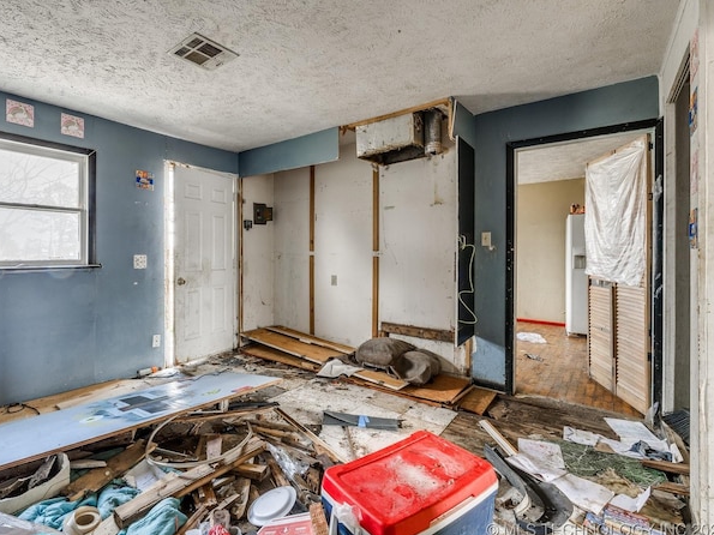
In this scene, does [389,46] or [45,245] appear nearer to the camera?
[389,46]

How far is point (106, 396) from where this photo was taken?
10.3ft

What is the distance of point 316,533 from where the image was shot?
110 centimetres

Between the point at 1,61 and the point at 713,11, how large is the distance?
406 cm

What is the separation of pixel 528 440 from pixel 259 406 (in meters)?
2.02

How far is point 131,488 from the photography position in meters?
1.88

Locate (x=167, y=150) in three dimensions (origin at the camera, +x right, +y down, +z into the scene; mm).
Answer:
(-2202, -1361, 3953)

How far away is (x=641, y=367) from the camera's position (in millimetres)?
2906

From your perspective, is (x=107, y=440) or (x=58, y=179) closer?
(x=107, y=440)

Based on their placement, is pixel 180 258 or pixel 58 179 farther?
pixel 180 258

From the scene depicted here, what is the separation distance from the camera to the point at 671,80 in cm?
227

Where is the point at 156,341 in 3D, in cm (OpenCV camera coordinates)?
(-228, 84, 393)

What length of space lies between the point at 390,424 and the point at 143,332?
288 cm

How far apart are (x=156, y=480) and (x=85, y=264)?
2.38 metres

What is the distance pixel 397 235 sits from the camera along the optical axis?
157 inches

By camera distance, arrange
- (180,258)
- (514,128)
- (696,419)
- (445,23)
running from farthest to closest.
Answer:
(180,258), (514,128), (445,23), (696,419)

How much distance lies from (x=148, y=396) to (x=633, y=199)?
163 inches

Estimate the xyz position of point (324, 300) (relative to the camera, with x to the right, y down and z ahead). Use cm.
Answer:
(-44, 44, 472)

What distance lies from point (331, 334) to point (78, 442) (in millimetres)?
3016

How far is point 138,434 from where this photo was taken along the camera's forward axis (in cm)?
241

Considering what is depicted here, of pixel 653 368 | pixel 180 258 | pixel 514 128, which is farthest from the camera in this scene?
pixel 180 258

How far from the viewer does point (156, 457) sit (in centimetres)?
213

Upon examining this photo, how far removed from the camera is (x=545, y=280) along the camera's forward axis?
663cm
